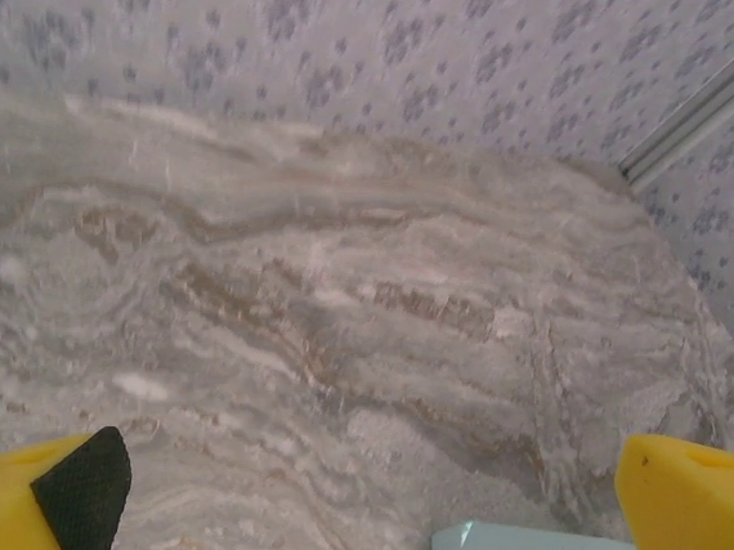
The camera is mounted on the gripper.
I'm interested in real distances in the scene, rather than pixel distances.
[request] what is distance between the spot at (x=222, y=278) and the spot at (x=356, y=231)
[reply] 135 mm.
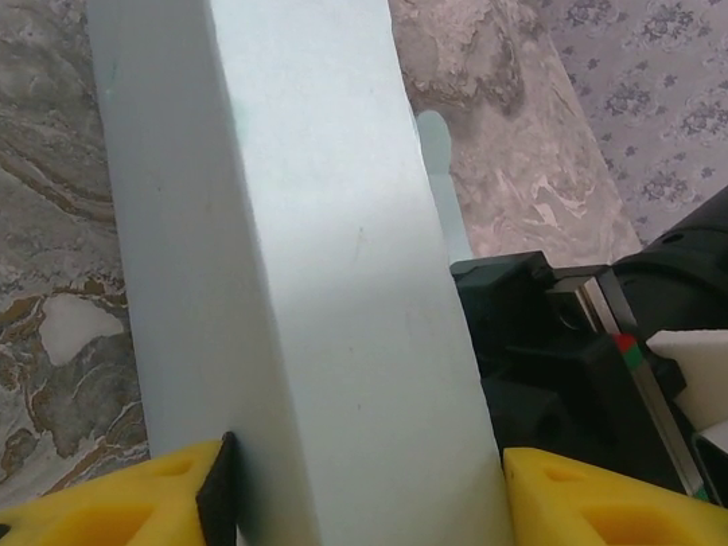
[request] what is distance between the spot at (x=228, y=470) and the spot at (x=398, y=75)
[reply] 73 mm.
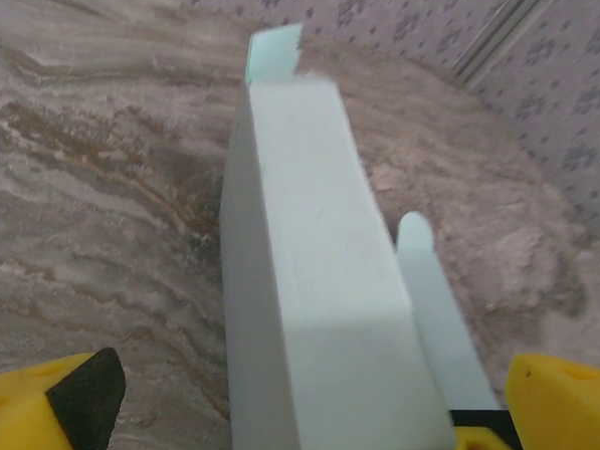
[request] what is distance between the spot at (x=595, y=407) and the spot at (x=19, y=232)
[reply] 223 mm.
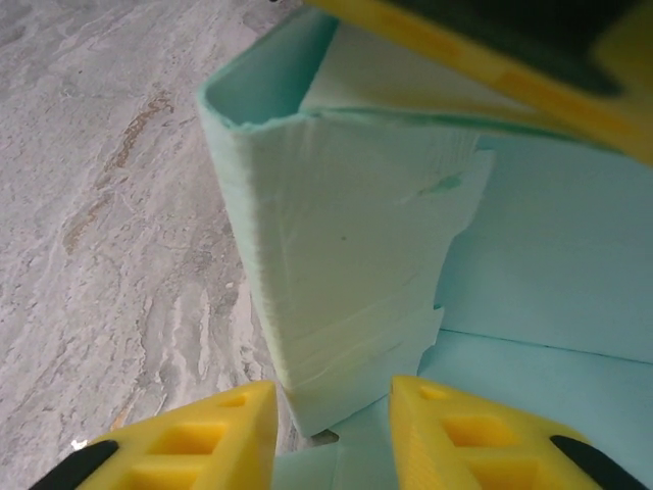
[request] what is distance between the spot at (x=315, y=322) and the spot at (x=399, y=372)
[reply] 49 mm.
